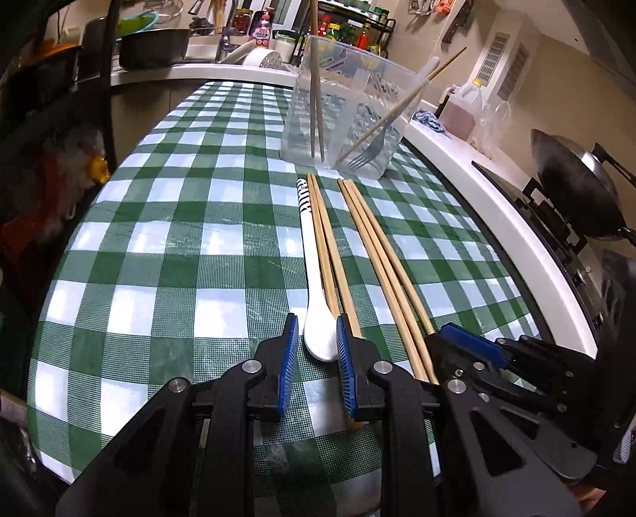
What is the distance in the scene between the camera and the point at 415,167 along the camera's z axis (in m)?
0.414

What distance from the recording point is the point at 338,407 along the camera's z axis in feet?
0.377

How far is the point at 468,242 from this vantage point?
0.281 meters

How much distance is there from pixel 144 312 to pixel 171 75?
0.704 meters

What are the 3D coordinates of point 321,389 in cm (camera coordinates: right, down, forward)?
(0.2, 7.2, 12.0)

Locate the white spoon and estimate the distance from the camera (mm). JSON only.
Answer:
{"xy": [314, 278], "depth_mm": 165}

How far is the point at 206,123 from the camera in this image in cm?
30.1

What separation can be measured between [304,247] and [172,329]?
0.111 metres

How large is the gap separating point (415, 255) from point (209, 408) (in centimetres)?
21.3

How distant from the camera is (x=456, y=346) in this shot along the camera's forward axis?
13.3cm

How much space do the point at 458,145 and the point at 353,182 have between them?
1.572 feet

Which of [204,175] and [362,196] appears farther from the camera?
[362,196]

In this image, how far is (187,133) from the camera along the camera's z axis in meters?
0.267

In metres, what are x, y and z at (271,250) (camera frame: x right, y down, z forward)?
(-0.034, -0.006, 0.177)

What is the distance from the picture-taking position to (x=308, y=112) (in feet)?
0.784

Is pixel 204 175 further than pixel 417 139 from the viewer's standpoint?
No

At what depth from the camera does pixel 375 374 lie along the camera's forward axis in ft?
0.250

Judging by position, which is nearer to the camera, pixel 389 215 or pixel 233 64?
pixel 389 215
